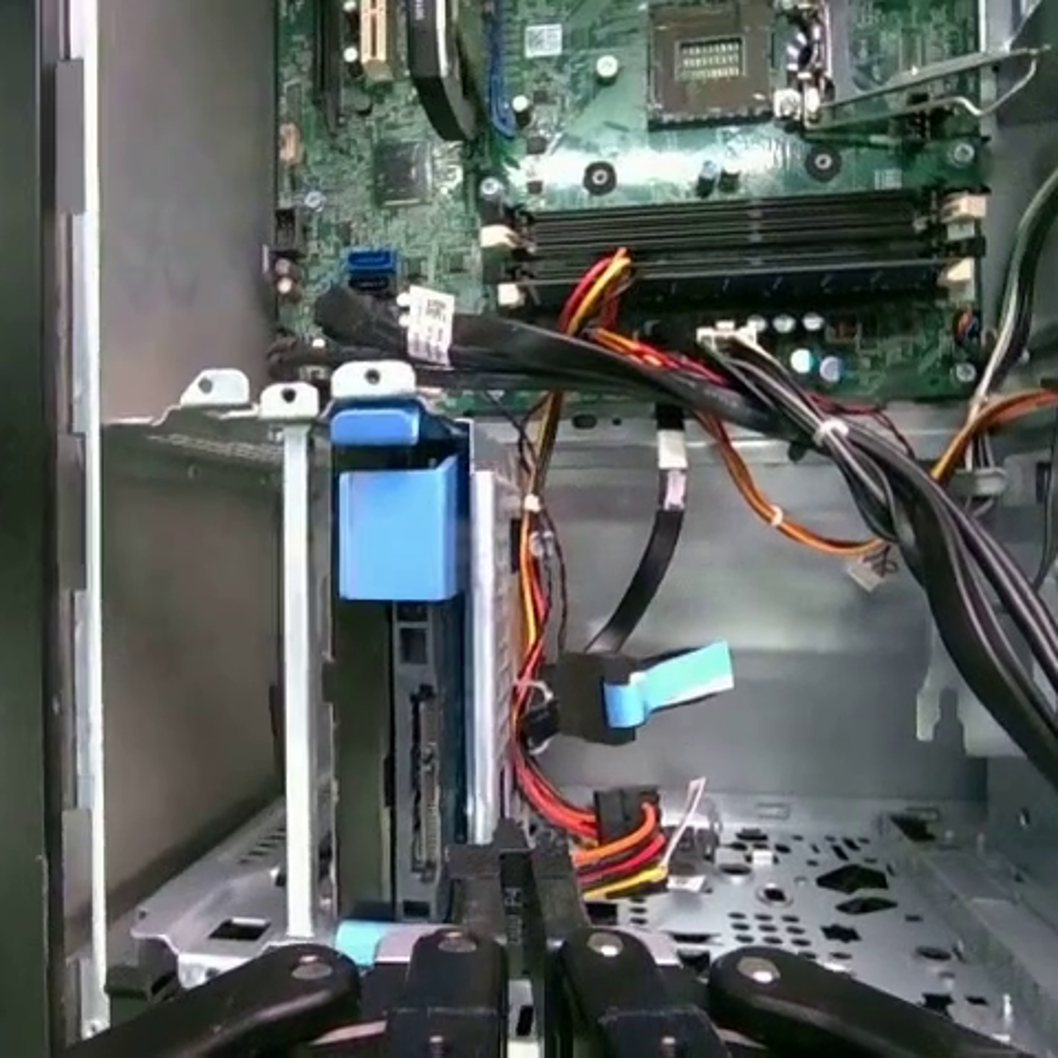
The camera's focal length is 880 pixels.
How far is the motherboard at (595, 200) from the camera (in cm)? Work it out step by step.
Physical span ~ 23.7 cm
Edges: (278, 200), (981, 200)
Apparent span = 981 - 278 = 703 px
Distance = focal length * physical span / apparent span = 880 * 23.7 / 703 = 29.7 cm
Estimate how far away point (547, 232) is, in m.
0.30
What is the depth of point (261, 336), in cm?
31.3
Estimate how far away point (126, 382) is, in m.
0.23
